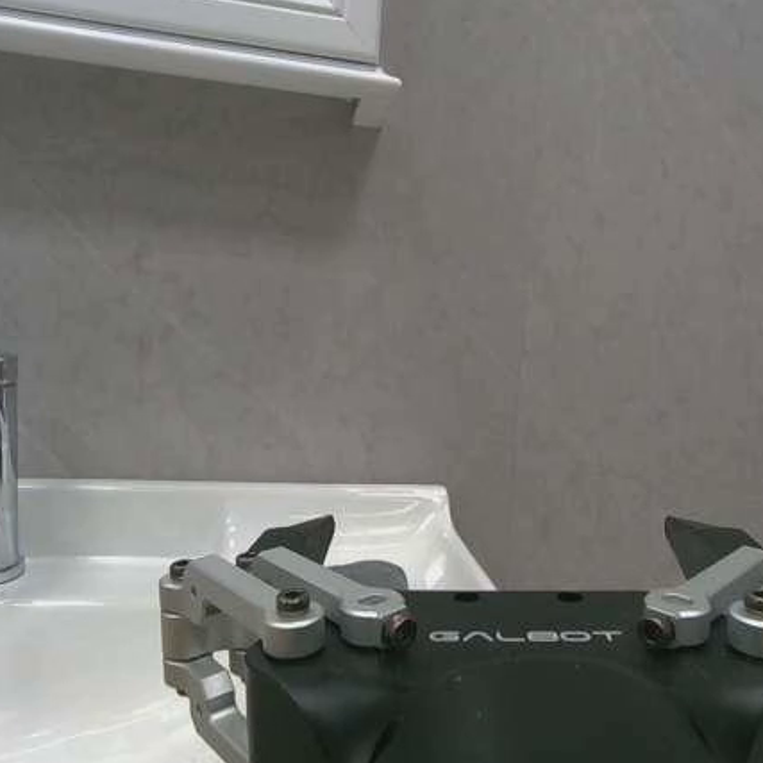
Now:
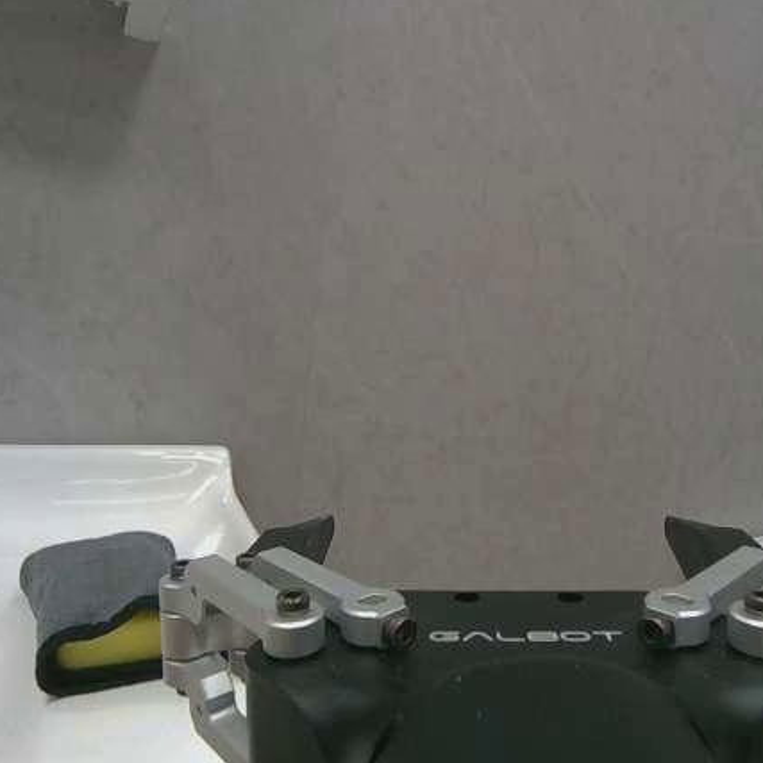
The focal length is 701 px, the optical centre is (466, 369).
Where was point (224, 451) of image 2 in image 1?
[442, 490]
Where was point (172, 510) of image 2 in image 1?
[400, 542]
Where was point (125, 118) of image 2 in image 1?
[355, 196]
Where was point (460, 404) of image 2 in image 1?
[664, 444]
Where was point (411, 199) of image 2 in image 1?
[609, 244]
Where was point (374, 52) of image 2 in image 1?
[568, 111]
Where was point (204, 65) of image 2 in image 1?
[418, 142]
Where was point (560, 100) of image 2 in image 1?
[755, 133]
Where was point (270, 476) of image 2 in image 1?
[484, 514]
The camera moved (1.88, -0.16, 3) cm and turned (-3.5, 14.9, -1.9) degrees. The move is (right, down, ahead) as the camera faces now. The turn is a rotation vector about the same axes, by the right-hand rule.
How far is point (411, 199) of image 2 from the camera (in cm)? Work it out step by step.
Same point in image 1: (609, 244)
Lens distortion: small
Without the rotation = (609, 244) rotated by (3.5, -14.9, 1.9) degrees = (430, 204)
Shift in x = 430 - 411 = 19 px
Pixels from centre = 430 - 466 = -36 px
Depth = (focal length * move right - pixels from centre * move ahead) / shift = (701 * 1.88 - (-36) * 3) / 19 = (1317.88 - (-108)) / 19 = 1425.88 / 19 = 75.0 cm
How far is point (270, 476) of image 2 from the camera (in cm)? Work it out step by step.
Same point in image 1: (484, 514)
Lens distortion: small
Without the rotation = (484, 514) rotated by (3.5, -14.9, 1.9) degrees = (295, 471)
Shift in x = 295 - 270 = 25 px
Pixels from centre = 295 - 466 = -171 px
Depth = (focal length * move right - pixels from centre * move ahead) / shift = (701 * 1.88 - (-171) * 3) / 25 = (1317.88 - (-513)) / 25 = 1830.88 / 25 = 73.2 cm
